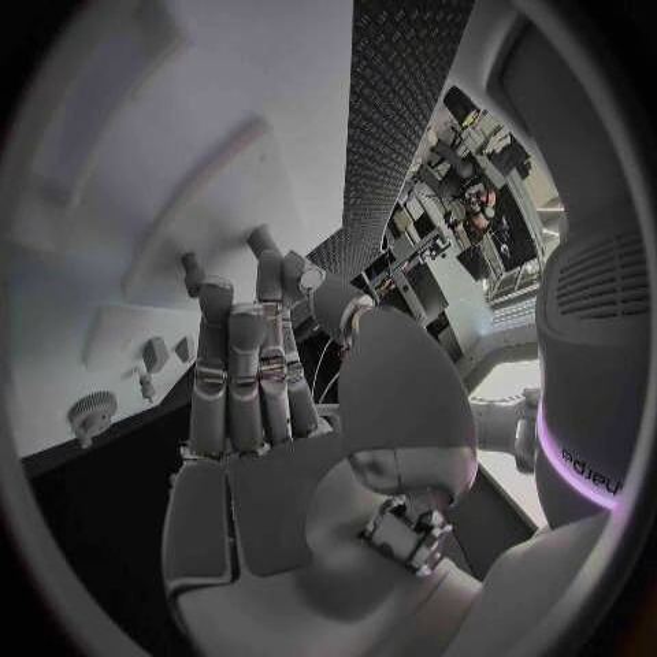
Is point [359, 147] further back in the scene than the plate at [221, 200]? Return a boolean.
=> true
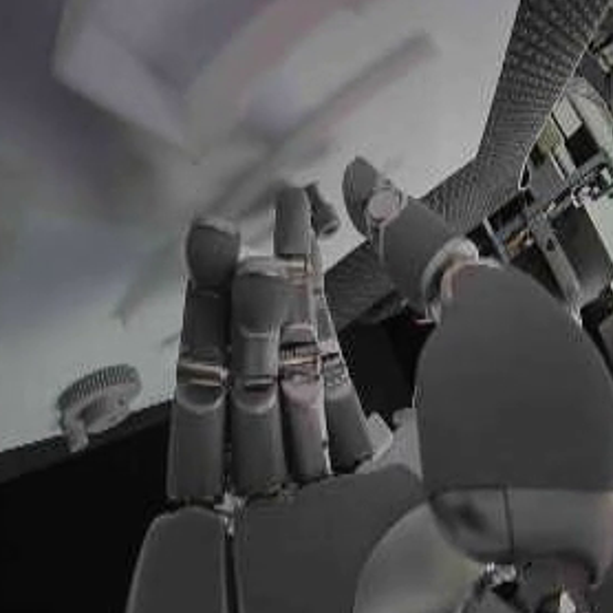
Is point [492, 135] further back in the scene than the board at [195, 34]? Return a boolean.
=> true
